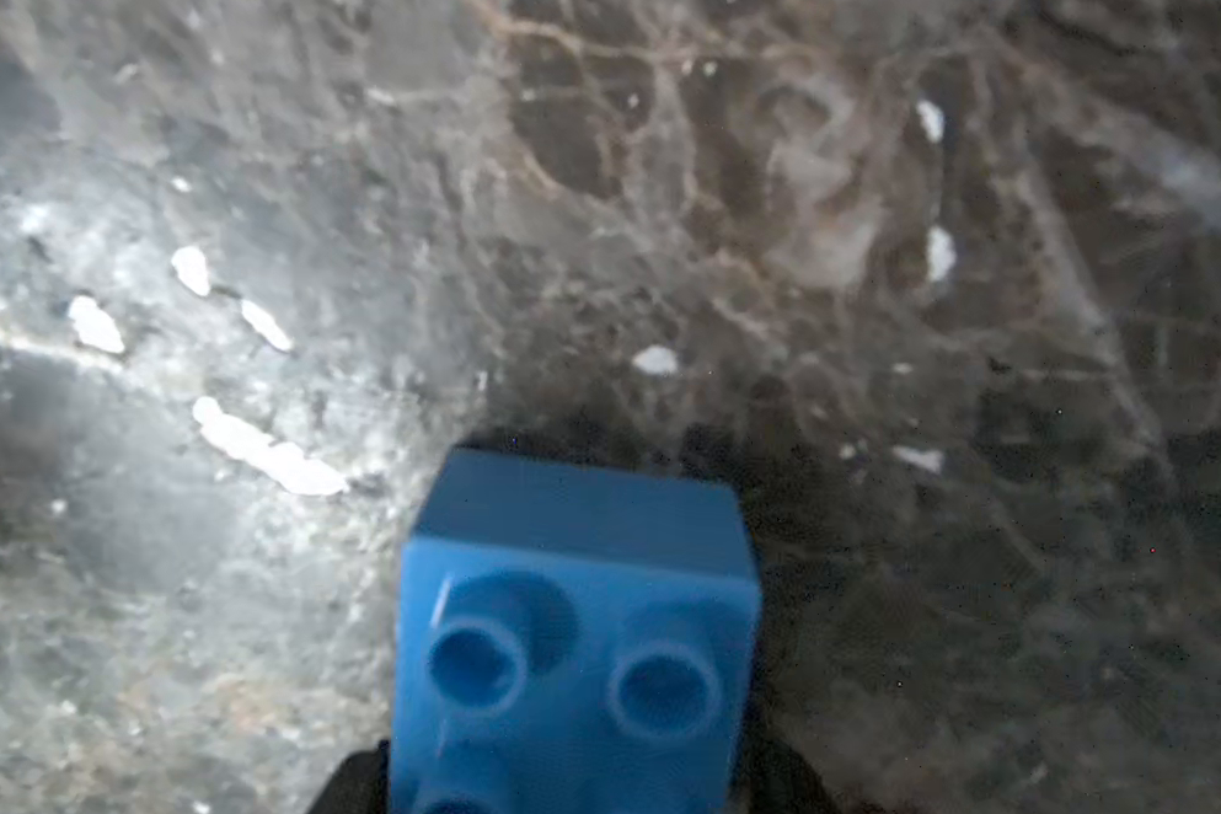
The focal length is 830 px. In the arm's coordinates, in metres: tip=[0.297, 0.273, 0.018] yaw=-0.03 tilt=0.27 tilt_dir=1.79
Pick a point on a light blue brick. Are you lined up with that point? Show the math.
Light blue brick: at (571, 708)
Where the gripper would land: (561, 789)
Error right in the image ≈ 0.001 m
Error up in the image ≈ 0.018 m
Image right, in the arm's axes = (cos(yaw), sin(yaw)) = (cos(-0.03), sin(-0.03)) = (1.000, -0.030)
Image up, in the arm's axes = (-sin(yaw), cos(yaw)) = (0.030, 1.000)
Move = error right × image right + error up × image up = 0.001 × (1.000, -0.030) + 0.018 × (0.030, 1.000) = (0.002, 0.018) m
Goal = tip + move = (0.297, 0.273) + (0.002, 0.018) = (0.299, 0.291) m
Distance to move = √(0.002² + 0.018²) = 0.018 m
Lined up (within 0.02 m)? 0.018 < 0.02, so yes
